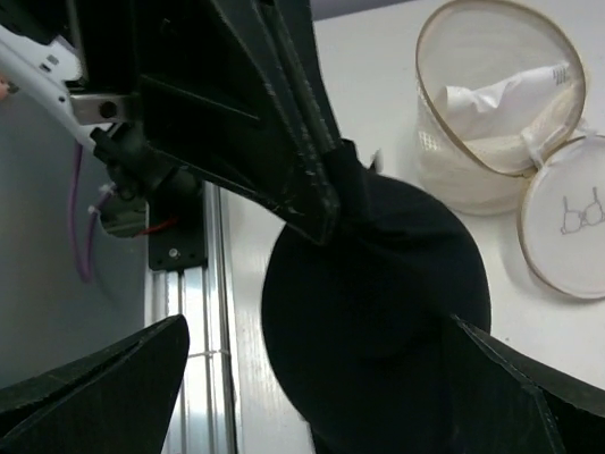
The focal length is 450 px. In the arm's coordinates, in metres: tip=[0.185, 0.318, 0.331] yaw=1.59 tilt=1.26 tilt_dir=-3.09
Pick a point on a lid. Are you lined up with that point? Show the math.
Lid: pixel (590, 216)
Going straight down, the gripper lands at: (313, 325)
Gap right in the picture ≈ 0.239 m
Gap up in the picture ≈ 0.185 m
Picture right, in the arm's axes = (cos(yaw), sin(yaw)) = (cos(1.59), sin(1.59)) = (-0.019, 1.000)
Picture up, in the arm's axes = (-sin(yaw), cos(yaw)) = (-1.000, -0.019)
Move = gap right × picture right + gap up × picture up = 0.239 × (-0.019, 1.000) + 0.185 × (-1.000, -0.019) = (-0.190, 0.235) m
New position = tip + move = (0.185, 0.318) + (-0.190, 0.235) = (-0.005, 0.553) m
Length of the move = √((-0.190)² + 0.235²) = 0.302 m
Lined up (within 0.02 m)? 0.302 ≥ 0.02, so no
